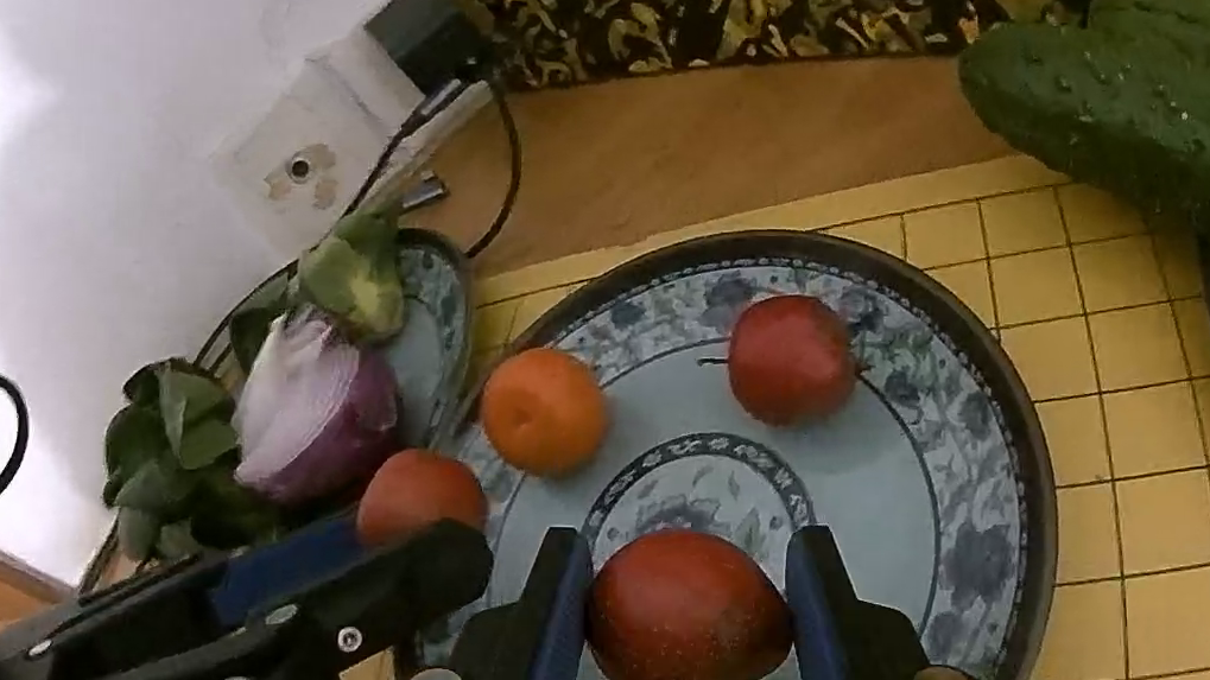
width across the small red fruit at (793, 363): 29 mm
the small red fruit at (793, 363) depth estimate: 161 mm
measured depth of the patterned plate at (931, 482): 156 mm
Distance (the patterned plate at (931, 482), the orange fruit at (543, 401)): 99 mm
